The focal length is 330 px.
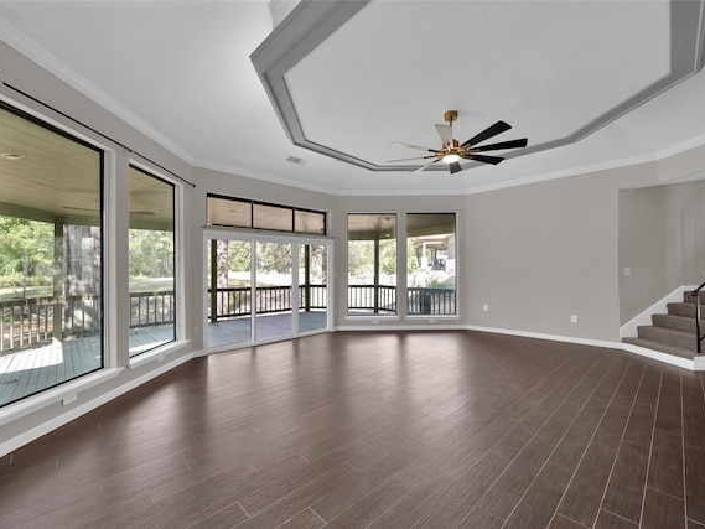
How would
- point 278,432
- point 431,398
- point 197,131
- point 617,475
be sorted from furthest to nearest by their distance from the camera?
point 197,131, point 431,398, point 278,432, point 617,475

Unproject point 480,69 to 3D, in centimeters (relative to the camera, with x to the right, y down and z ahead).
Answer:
(116, -177, 296)

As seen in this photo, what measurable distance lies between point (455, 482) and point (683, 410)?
8.65 ft

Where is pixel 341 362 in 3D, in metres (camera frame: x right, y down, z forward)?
(-0.16, 1.40, 4.63)

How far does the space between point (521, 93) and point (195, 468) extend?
4.40 m

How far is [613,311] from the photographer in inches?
209

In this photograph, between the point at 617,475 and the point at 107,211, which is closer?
the point at 617,475

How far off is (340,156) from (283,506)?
184 inches

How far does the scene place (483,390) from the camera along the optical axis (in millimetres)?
3548

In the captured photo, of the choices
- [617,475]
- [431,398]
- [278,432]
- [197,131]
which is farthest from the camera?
[197,131]

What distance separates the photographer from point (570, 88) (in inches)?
130

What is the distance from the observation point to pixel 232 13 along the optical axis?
245 cm

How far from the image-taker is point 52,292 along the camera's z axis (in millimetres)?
2937

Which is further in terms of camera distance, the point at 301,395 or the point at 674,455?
the point at 301,395

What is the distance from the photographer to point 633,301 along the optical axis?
17.6 feet

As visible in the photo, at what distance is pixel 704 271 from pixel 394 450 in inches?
269

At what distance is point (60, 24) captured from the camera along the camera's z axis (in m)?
2.43

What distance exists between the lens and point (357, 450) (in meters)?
2.41

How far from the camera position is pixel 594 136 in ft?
15.7

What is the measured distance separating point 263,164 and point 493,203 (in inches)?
179

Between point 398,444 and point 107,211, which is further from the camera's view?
point 107,211

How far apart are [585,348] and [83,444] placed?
6511mm

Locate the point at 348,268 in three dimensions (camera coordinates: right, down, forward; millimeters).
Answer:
(-83, 82, 7004)
